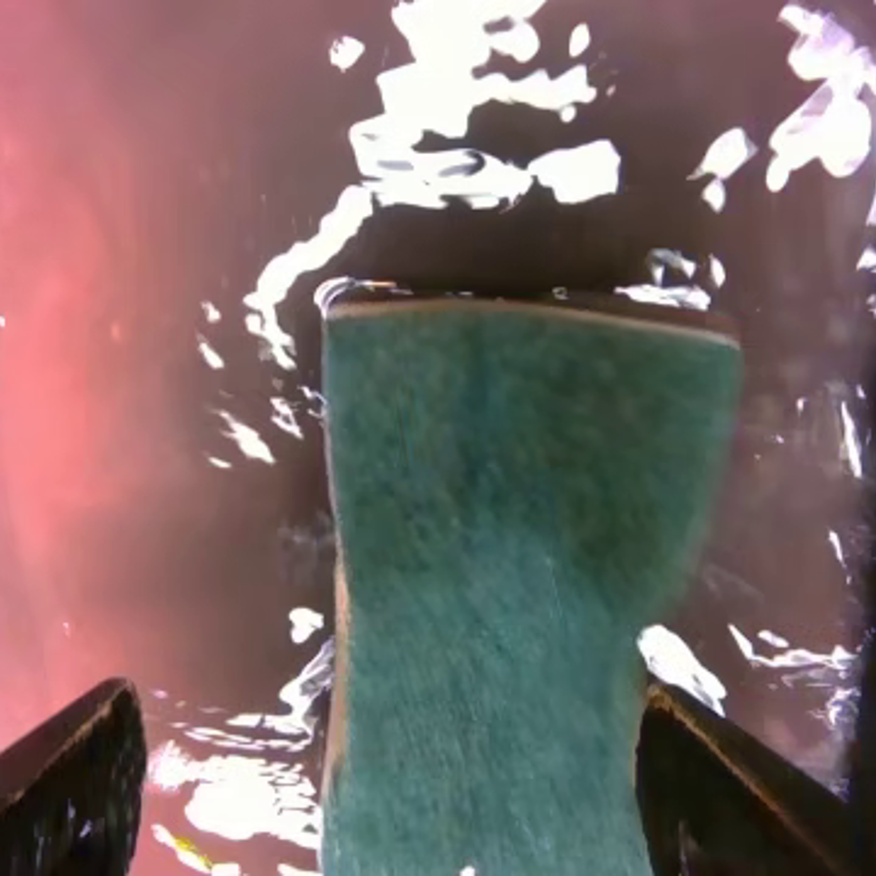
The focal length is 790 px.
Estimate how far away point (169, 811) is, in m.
0.156
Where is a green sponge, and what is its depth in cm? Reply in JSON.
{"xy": [531, 414], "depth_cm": 11.4}
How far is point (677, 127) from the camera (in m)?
0.118
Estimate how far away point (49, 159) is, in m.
0.129
